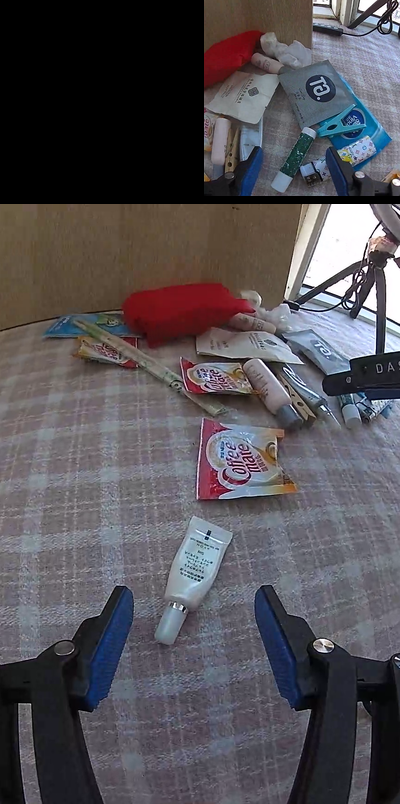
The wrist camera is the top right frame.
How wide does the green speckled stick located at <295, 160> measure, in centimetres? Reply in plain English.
The green speckled stick located at <295, 160> is approximately 1.5 centimetres in width.
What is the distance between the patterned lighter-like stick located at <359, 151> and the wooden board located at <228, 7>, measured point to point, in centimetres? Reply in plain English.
The distance from the patterned lighter-like stick located at <359, 151> to the wooden board located at <228, 7> is 28.4 centimetres.
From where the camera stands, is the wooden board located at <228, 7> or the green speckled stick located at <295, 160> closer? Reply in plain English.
Looking at the wooden board located at <228, 7> and the green speckled stick located at <295, 160>, the camera sits closer to the green speckled stick.
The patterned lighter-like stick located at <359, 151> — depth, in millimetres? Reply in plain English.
The patterned lighter-like stick located at <359, 151> appears at a camera distance of 123 millimetres.
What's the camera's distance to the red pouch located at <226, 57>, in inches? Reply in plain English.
The z-distance from the camera to the red pouch located at <226, 57> is 6.0 inches.
